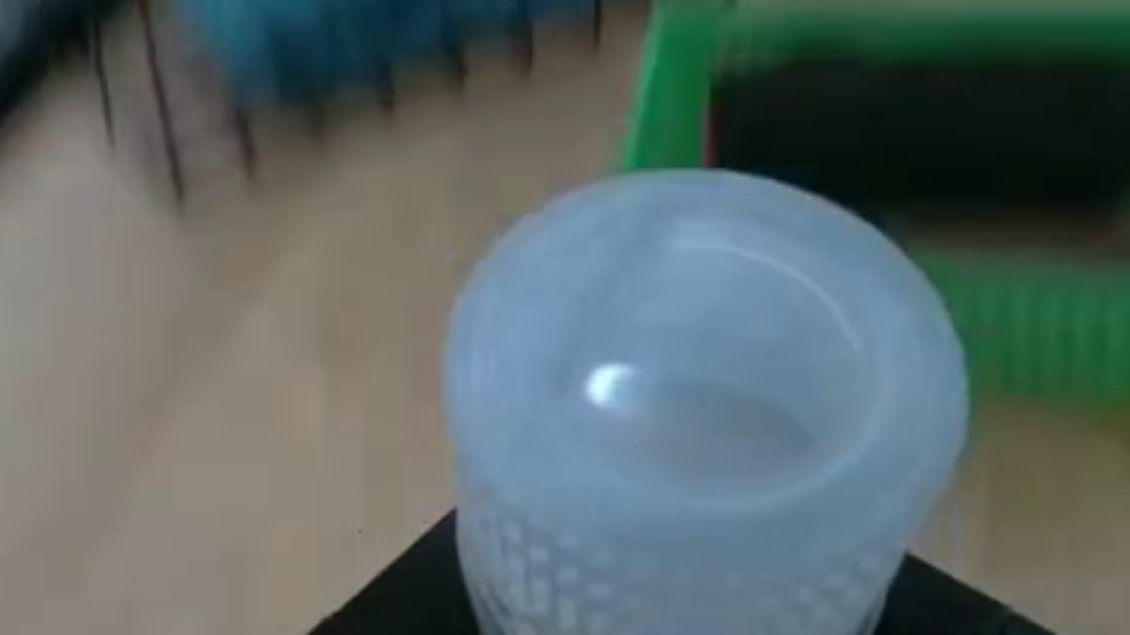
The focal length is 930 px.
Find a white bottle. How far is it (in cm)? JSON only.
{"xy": [710, 377], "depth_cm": 6.6}
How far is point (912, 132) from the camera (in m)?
0.233
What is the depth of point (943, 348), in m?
0.067
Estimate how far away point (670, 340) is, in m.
0.067
